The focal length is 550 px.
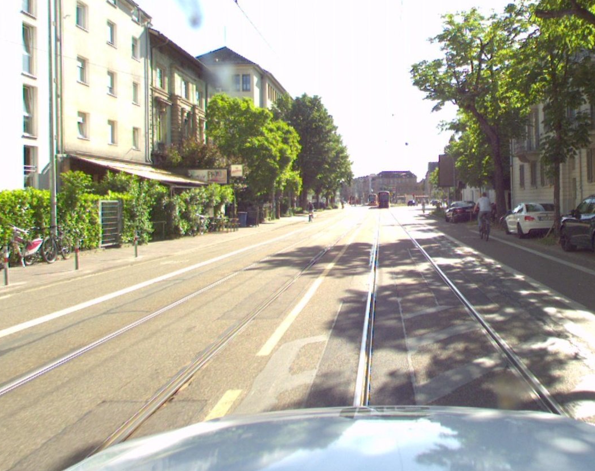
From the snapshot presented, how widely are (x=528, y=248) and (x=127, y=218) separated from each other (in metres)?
14.9

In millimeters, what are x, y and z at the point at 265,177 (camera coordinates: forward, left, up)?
(42196, 2167, 4372)

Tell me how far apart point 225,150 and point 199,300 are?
118 feet

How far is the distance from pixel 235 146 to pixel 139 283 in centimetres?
3307

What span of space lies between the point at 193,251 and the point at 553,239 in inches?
503

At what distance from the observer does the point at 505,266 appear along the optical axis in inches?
471

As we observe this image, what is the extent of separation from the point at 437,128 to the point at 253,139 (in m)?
14.7

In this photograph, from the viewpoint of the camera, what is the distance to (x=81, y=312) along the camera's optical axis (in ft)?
28.3

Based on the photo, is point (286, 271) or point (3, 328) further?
point (286, 271)

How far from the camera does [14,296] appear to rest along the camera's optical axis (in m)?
11.3

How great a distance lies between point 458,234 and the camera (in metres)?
23.2

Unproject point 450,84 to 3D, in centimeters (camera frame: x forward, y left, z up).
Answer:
(2385, -700, 672)

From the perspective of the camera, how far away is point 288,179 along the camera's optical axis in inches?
1853

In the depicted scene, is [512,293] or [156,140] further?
[156,140]

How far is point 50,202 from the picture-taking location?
17134mm

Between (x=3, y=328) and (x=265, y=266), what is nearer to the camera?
(x=3, y=328)

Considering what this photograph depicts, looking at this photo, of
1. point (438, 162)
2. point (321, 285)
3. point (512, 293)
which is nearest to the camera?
point (512, 293)

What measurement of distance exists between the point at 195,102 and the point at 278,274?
38.2 m

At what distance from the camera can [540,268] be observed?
11670 millimetres

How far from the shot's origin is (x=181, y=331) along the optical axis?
694 cm

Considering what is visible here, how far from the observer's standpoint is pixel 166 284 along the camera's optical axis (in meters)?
11.4

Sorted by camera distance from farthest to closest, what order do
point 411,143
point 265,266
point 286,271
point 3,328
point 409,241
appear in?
point 411,143 > point 409,241 > point 265,266 > point 286,271 > point 3,328

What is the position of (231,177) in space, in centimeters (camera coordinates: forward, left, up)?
(3821, 424, 392)
